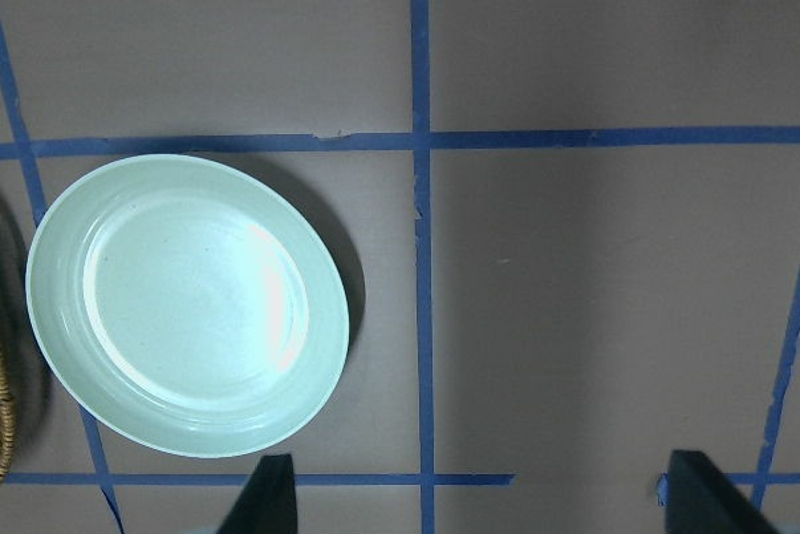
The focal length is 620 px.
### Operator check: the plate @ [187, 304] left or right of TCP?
left

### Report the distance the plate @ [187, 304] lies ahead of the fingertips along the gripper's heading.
237 mm

